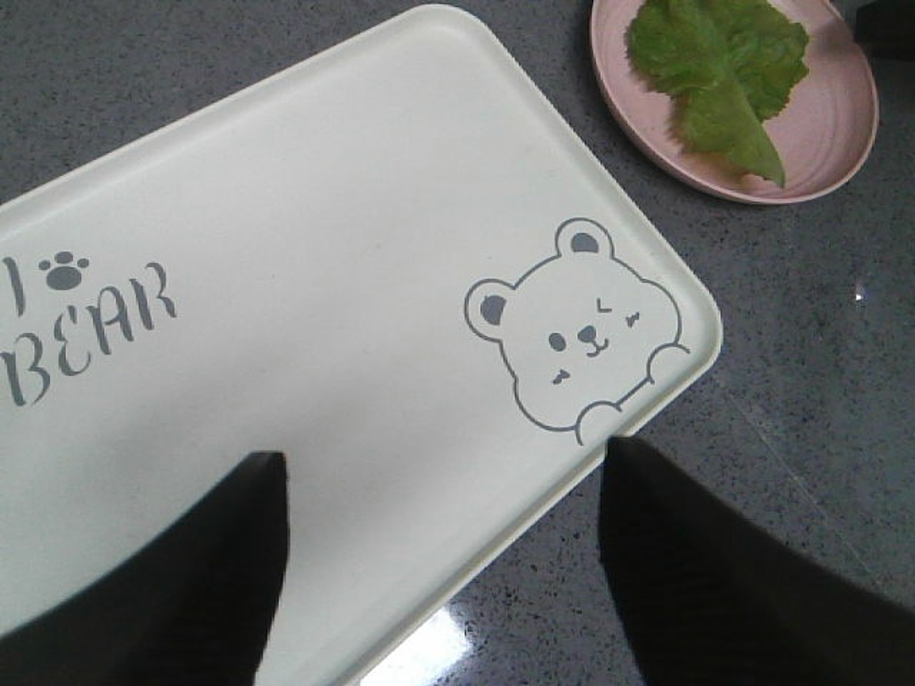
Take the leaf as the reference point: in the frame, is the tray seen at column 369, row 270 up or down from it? down
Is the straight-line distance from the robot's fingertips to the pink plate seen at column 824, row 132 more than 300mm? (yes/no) yes
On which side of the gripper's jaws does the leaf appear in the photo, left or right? right
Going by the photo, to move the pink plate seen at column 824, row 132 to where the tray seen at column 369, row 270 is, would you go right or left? left
